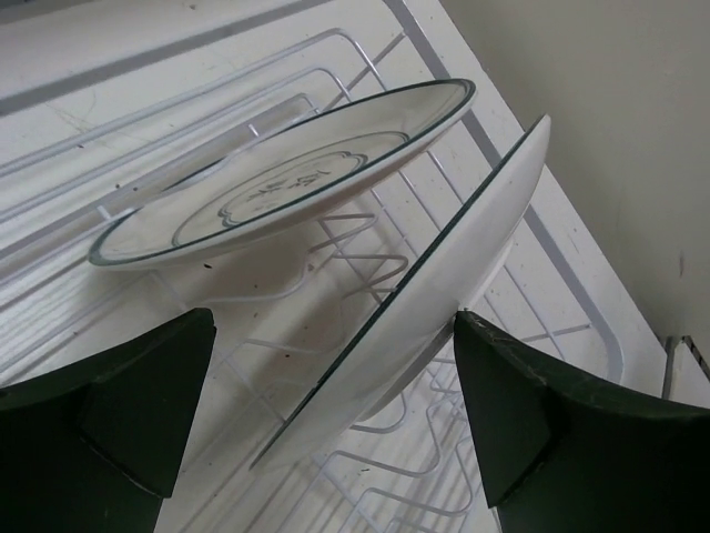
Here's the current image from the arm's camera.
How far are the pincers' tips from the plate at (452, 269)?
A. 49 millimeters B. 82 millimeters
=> A
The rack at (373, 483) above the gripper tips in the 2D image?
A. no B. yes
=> A
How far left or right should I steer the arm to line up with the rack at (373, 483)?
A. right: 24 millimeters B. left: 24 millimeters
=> A
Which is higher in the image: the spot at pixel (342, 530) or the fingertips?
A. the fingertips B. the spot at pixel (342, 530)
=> A
